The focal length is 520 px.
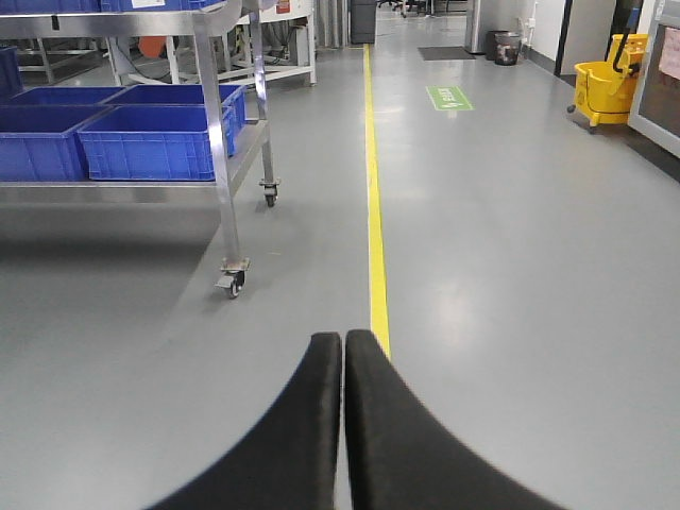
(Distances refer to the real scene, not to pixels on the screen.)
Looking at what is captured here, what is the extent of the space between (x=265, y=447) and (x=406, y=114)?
3.87m

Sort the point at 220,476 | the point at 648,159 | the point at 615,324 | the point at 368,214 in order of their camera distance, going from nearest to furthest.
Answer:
the point at 220,476 → the point at 615,324 → the point at 368,214 → the point at 648,159

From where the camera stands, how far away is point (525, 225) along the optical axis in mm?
2218

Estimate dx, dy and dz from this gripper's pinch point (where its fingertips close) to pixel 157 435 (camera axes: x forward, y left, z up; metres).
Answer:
(1.161, 0.440, -0.447)

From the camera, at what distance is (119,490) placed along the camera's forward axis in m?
1.15

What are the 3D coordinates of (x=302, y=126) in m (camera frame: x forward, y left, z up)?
(3.582, 0.257, 0.755)

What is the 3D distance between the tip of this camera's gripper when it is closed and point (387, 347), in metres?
1.46

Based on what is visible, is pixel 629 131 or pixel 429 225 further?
pixel 629 131

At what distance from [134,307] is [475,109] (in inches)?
114.90

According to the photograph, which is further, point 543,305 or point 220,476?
point 543,305

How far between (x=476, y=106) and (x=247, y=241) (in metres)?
2.48

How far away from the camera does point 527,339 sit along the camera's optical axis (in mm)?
1569

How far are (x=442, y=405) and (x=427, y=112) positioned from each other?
2.87m

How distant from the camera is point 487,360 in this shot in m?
1.49

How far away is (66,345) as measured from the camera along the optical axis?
159.3 cm

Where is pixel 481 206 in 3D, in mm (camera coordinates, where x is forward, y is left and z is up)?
(2396, -643, 142)

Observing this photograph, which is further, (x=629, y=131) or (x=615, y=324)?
(x=629, y=131)

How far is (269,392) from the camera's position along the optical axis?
1396 mm

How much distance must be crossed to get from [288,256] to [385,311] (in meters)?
0.51

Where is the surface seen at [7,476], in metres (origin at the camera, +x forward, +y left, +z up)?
(1.183, 0.744, -0.535)

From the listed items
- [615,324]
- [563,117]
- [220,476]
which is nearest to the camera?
[220,476]

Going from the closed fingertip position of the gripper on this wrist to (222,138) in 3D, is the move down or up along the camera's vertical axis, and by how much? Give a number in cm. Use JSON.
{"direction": "up", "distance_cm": 32.8}

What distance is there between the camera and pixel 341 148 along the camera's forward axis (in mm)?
3172

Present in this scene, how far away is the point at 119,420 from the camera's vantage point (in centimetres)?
132.5

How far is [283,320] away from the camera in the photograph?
1.68 meters

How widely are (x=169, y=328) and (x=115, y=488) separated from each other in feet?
1.85

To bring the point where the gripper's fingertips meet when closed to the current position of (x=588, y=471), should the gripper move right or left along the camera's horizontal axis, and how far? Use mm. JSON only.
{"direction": "right", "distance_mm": 543}
